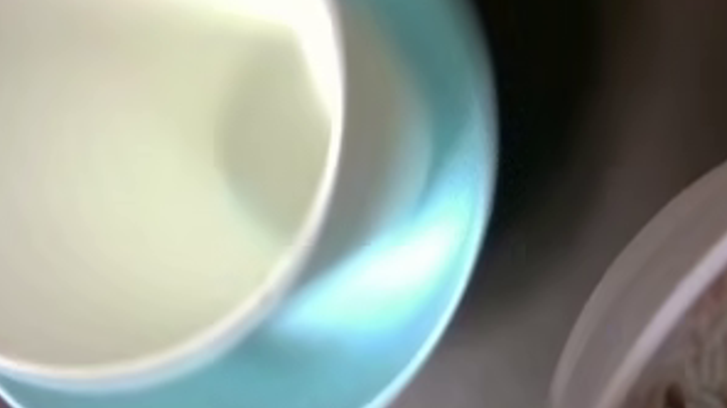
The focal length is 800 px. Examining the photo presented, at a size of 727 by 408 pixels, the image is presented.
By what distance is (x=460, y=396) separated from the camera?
0.19m

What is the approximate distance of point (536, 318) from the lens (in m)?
0.18

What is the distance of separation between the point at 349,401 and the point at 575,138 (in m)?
0.08

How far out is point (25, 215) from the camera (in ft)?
0.51

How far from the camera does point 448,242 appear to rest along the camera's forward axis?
15.7cm

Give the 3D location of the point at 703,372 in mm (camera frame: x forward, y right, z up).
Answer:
(110, 50, -25)

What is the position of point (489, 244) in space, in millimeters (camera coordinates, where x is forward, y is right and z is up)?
(187, 30, -10)

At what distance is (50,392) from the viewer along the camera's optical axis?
17.3 centimetres

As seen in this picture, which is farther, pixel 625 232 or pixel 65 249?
pixel 625 232

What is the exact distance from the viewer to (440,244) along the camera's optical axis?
0.519 feet

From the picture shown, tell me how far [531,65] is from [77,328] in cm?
10.8

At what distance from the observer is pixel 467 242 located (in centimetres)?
15.5

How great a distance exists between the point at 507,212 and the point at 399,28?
2.13 inches

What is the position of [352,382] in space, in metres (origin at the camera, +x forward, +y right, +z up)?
(0.160, -0.001, -0.035)

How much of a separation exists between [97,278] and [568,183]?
0.10 meters

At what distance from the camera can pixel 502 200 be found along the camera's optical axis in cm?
18.6

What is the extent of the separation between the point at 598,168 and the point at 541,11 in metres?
0.04

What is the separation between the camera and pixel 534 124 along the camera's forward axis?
18.3 centimetres

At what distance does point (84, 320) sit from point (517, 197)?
9.3 centimetres
